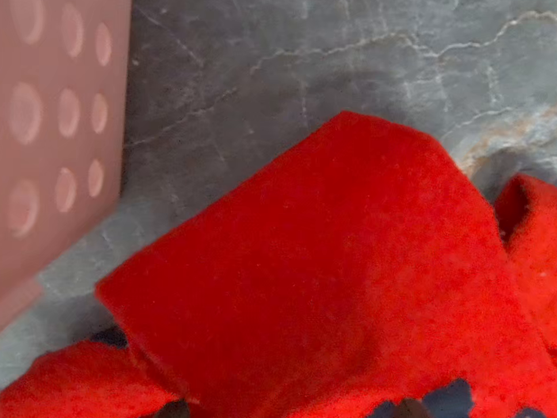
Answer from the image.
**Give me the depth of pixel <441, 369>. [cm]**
approx. 11.0 cm

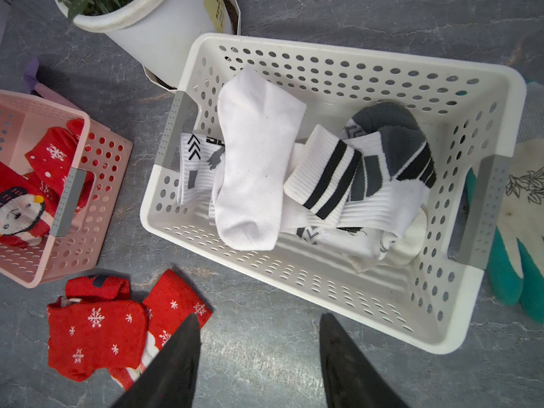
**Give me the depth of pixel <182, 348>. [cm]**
approx. 7.7 cm

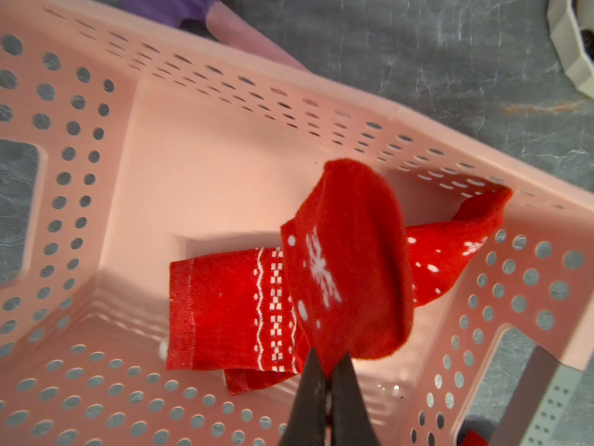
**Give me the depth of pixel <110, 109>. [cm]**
approx. 17.9 cm

